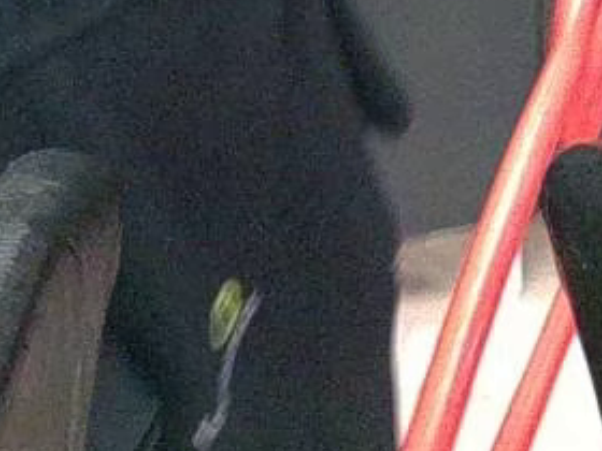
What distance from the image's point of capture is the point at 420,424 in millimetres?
131

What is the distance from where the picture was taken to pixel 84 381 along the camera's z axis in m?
0.088

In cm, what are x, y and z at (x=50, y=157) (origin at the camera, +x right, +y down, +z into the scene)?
(-2.6, -0.7, 9.2)

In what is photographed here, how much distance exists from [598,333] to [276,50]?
0.257m

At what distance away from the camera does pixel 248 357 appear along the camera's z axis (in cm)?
35.6

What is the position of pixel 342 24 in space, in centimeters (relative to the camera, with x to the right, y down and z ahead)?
(1.8, -8.6, 36.8)

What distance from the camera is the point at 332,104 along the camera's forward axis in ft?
1.208

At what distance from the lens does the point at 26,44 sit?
0.752ft

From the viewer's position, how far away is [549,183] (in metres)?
0.102

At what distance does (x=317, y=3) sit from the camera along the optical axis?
346 millimetres

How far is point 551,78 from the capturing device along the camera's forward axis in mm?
154

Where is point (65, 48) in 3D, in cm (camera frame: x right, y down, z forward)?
(-6.7, -5.0, 24.3)

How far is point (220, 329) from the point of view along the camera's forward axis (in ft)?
1.101
